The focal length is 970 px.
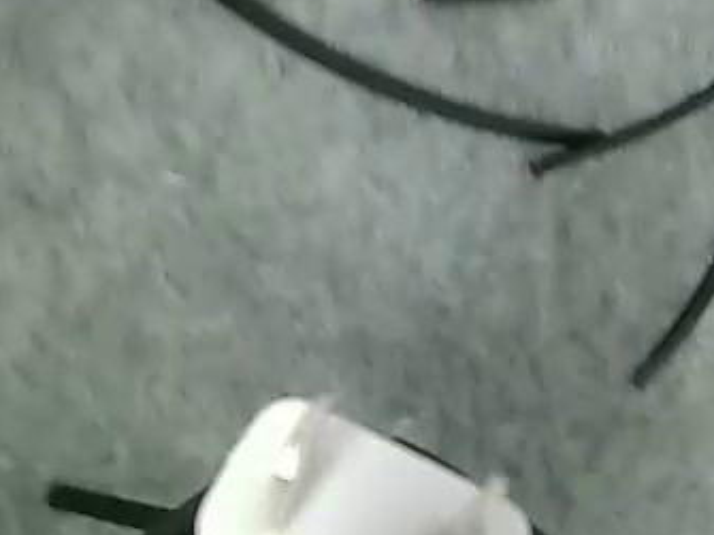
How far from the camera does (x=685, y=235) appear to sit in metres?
0.267

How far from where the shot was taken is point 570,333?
259 millimetres

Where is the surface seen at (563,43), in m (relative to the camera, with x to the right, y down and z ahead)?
(0.051, -0.055, 0.238)

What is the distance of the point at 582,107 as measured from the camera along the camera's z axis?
0.803 ft

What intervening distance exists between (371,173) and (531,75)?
0.157 feet

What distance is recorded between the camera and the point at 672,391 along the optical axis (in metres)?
0.278

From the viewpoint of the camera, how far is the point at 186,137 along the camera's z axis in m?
0.208

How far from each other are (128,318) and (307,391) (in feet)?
0.152

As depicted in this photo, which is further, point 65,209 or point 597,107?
point 597,107

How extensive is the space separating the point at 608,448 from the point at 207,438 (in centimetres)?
11.8

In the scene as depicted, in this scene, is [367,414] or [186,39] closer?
[186,39]

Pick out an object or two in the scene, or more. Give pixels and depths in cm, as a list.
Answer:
- white two-prong plug (367, 531): 9.6 cm

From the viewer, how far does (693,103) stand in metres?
0.257

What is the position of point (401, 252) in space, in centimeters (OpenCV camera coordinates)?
(1.1, -0.4, 23.4)

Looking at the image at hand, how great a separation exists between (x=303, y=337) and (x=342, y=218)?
3.0 cm

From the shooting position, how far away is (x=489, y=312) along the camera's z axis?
247 millimetres

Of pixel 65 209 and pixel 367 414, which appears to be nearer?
pixel 65 209

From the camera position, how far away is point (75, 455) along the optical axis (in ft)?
0.702
